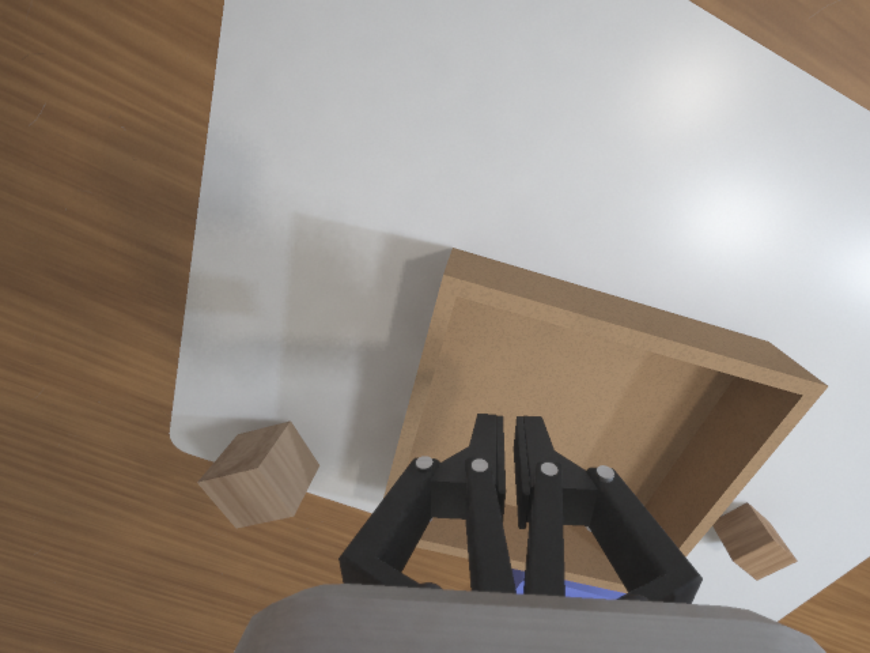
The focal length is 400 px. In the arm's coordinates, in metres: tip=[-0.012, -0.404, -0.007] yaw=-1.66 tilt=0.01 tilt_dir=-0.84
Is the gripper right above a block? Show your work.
Block: at (753, 542)
Spot straight below the gripper: (503, 340)
Offset right in the image ≈ 0.149 m
Offset up in the image ≈ -0.113 m
Image right, in the arm's axes = (cos(yaw), sin(yaw)) = (cos(-1.66), sin(-1.66)) = (-0.089, -0.996)
Image up, in the arm's axes = (-sin(yaw), cos(yaw)) = (0.996, -0.089)
Move = offset right × image right + offset up × image up = 0.149 × (-0.089, -0.996) + (-0.113) × (0.996, -0.089) = (-0.126, -0.138) m
Target = tip + move = (-0.012, -0.404) + (-0.126, -0.138) = (-0.138, -0.542) m
Distance to move = √((-0.126)² + (-0.138)²) = 0.187 m
Lined up (within 0.02 m)? 0.187 ≥ 0.02, so no
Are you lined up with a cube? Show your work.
Cube: at (261, 475)
Spot straight below the gripper: (503, 340)
Offset right in the image ≈ -0.116 m
Offset up in the image ≈ -0.064 m
Image right, in the arm's axes = (cos(yaw), sin(yaw)) = (cos(-1.66), sin(-1.66)) = (-0.089, -0.996)
Image up, in the arm's axes = (-sin(yaw), cos(yaw)) = (0.996, -0.089)
Move = offset right × image right + offset up × image up = -0.116 × (-0.089, -0.996) + (-0.064) × (0.996, -0.089) = (-0.053, 0.121) m
Target = tip + move = (-0.012, -0.404) + (-0.053, 0.121) = (-0.065, -0.283) m
Distance to move = √((-0.053)² + 0.121²) = 0.132 m
Lined up (within 0.02 m)? 0.132 ≥ 0.02, so no
